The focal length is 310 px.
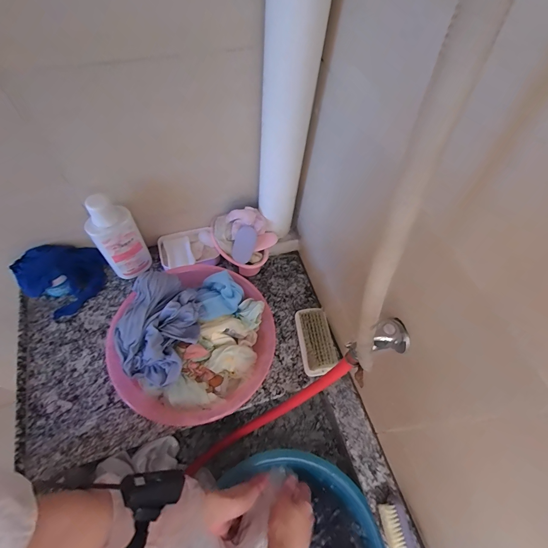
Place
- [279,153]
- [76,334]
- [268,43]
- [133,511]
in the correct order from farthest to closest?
1. [76,334]
2. [279,153]
3. [268,43]
4. [133,511]

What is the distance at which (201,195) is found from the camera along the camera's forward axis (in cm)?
67.2

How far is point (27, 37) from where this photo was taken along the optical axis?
17.10 inches

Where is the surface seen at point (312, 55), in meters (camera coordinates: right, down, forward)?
(0.049, -0.284, 0.414)

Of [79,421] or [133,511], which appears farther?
[79,421]

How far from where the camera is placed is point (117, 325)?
0.521 metres

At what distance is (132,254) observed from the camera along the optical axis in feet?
2.088

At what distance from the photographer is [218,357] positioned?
52.1 centimetres

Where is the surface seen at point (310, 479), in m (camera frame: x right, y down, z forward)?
(0.071, 0.396, 0.598)

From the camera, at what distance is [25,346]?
0.602 meters

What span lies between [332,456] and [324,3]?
0.802 meters

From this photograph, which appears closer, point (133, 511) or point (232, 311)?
point (133, 511)

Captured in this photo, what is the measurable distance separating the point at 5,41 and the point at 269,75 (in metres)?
0.334

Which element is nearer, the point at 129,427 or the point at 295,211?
the point at 129,427

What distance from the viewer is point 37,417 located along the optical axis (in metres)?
0.550

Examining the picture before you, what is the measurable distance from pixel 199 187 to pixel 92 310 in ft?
1.092

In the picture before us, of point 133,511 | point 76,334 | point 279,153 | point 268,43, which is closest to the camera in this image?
point 133,511

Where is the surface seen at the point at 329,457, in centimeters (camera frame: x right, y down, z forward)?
(12.6, 41.4, 70.4)

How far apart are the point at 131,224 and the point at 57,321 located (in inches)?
9.93

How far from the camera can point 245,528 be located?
0.538 meters

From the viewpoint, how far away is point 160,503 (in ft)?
1.238

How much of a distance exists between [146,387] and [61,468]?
0.641ft

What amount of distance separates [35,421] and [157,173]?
0.494 metres
